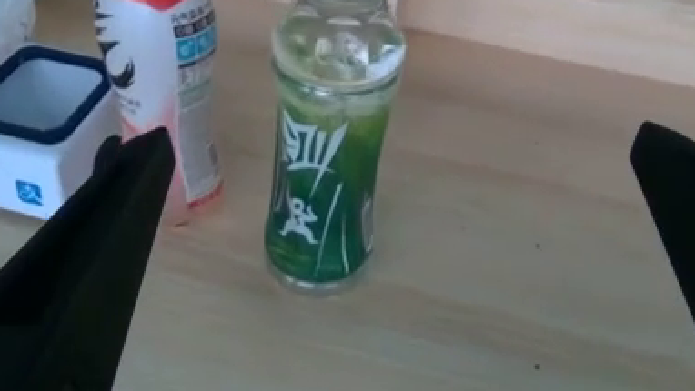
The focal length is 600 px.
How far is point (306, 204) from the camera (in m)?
0.33
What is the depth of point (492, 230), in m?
0.45
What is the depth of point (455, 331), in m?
0.38
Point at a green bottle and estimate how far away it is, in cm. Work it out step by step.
Pixel: (328, 115)
Edges: (279, 88), (395, 92)
Size in pixels = √((395 − 279)² + (92 − 88)²) = 116 px
Physical size ≈ 5.7 cm
Depth = focal length × physical size ÷ size in pixels = 600 × 5.7 ÷ 116 = 29.5 cm
